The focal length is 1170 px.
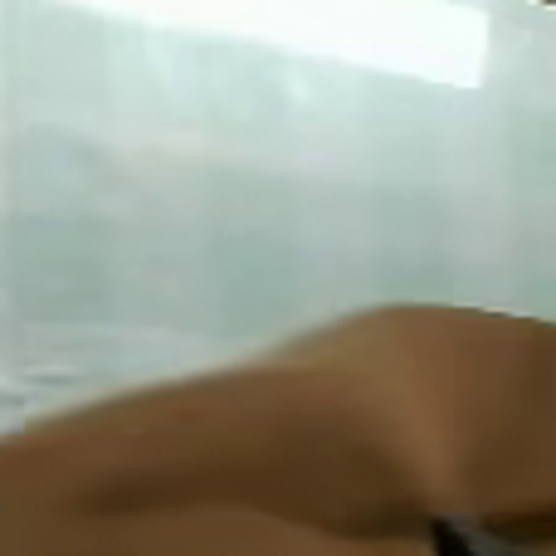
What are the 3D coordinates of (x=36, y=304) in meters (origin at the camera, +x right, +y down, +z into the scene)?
(-0.080, 0.009, 0.387)

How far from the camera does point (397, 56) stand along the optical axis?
1.699 feet

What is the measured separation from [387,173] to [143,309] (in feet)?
0.443

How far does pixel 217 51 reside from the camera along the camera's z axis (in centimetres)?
46.6

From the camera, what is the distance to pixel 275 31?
1.593 feet

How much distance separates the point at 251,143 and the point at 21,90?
92 mm

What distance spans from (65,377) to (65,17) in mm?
137

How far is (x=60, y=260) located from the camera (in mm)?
398

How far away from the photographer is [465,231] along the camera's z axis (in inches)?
19.79

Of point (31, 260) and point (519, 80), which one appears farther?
point (519, 80)

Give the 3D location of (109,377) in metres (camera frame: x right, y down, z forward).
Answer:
(-0.057, 0.034, 0.397)

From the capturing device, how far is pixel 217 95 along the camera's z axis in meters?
0.458

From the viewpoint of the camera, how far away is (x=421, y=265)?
48.3 centimetres

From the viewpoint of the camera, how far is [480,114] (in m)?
0.533

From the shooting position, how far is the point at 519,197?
527mm

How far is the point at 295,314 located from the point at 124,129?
3.64 inches

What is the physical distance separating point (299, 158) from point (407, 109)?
6.7 cm

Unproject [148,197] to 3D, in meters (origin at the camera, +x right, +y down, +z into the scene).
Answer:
(-0.047, -0.029, 0.424)

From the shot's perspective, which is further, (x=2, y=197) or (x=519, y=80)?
(x=519, y=80)

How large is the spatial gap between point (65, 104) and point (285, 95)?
0.316 feet
